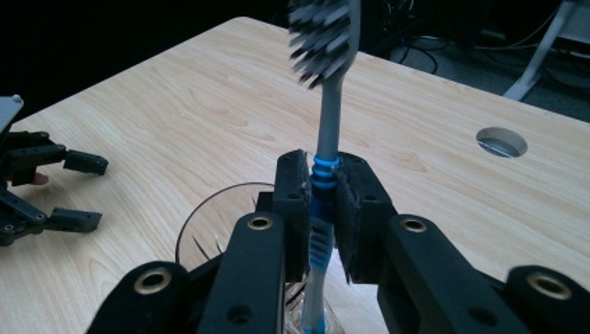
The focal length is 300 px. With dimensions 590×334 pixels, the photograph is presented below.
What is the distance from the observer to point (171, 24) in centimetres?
75.9

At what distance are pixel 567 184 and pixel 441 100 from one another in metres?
0.16

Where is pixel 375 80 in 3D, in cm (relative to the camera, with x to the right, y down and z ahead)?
(11.6, -12.5, 43.5)

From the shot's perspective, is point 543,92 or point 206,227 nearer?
point 206,227

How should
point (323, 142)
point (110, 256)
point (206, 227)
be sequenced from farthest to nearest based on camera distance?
point (110, 256) → point (206, 227) → point (323, 142)

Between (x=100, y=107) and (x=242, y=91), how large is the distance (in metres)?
0.22

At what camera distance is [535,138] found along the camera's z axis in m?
0.33

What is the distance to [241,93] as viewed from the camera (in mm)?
442

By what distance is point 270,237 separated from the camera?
6.8cm

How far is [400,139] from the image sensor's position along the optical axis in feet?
1.14

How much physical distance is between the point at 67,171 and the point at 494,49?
1.92 m

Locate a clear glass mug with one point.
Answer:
(210, 224)

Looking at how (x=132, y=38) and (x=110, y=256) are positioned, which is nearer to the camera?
(x=110, y=256)

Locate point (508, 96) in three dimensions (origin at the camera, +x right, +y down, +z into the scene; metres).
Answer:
(0.936, -0.306, 1.311)

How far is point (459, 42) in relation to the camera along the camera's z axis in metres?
1.50

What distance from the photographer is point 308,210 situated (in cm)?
8.2

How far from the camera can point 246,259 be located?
0.200 ft

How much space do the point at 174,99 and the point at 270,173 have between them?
22.0 cm
